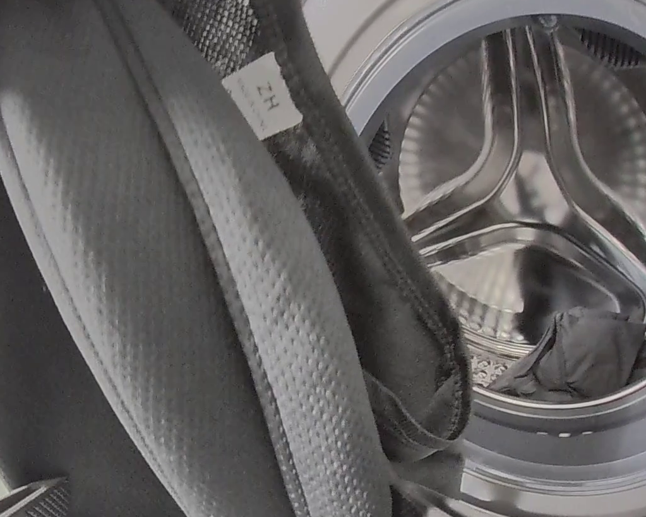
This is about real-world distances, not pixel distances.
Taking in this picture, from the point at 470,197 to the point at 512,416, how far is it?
284mm

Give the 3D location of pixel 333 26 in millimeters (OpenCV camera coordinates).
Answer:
(14, -142, 189)

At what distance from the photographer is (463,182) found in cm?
45.7

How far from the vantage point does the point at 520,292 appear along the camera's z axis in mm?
483

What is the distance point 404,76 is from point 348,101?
0.122ft

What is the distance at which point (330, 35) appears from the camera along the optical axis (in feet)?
0.629

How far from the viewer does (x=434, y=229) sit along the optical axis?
506 mm

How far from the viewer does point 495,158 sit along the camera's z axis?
418 millimetres

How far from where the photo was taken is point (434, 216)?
50.0 cm

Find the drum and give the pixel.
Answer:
(569, 185)

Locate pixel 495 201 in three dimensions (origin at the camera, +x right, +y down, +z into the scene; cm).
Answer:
(23.0, -7.8, 44.0)

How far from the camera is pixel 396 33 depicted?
0.559 ft

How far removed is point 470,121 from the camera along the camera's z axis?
1.394 feet
